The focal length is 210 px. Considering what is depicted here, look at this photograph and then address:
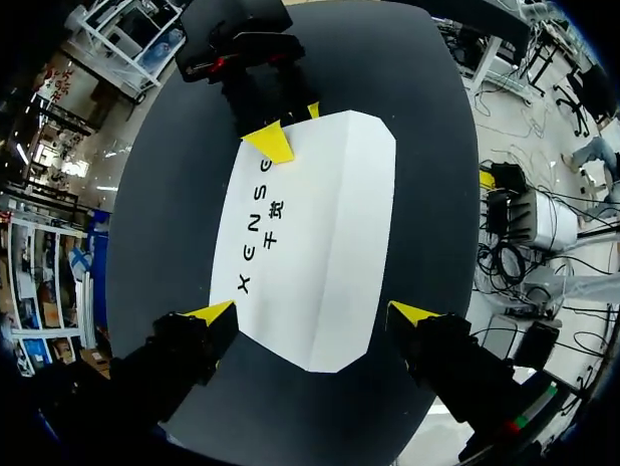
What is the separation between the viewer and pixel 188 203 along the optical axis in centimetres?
27.6

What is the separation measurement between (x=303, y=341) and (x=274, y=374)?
14.1 centimetres

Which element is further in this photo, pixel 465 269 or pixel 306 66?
pixel 306 66

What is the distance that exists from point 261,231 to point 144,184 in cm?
33.8

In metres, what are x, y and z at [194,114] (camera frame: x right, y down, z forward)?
(-0.216, -0.218, 0.306)

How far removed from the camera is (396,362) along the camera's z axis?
18.6 cm

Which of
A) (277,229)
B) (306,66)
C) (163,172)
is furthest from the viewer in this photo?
(163,172)

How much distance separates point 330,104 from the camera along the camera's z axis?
24.1 cm

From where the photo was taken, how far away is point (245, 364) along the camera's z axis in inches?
8.89

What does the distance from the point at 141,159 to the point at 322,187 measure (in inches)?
17.65

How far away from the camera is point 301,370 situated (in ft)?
0.685

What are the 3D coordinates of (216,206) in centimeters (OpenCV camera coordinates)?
(-12.4, -3.5, 26.1)

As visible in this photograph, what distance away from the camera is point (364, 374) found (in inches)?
7.55

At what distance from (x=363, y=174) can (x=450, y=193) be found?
13.2 centimetres

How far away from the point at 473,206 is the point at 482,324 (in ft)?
2.905

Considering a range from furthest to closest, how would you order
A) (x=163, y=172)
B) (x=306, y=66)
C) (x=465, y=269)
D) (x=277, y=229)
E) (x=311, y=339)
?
(x=163, y=172) → (x=306, y=66) → (x=465, y=269) → (x=277, y=229) → (x=311, y=339)

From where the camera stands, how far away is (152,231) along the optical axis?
29.3 cm

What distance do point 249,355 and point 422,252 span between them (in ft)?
0.771

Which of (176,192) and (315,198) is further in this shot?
(176,192)

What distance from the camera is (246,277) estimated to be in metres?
0.171

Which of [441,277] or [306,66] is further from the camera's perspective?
[306,66]

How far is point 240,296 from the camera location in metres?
0.172

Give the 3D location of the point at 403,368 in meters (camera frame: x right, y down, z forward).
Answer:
(0.103, 0.149, 0.183)
